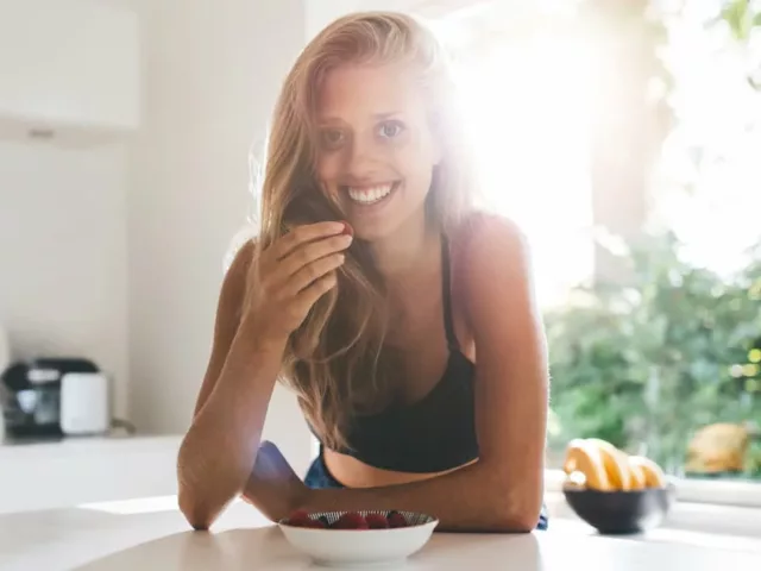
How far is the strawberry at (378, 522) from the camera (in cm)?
98.5
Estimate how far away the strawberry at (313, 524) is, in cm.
100.5
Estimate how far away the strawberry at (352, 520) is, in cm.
98.2
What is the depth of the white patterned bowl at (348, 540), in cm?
94.1
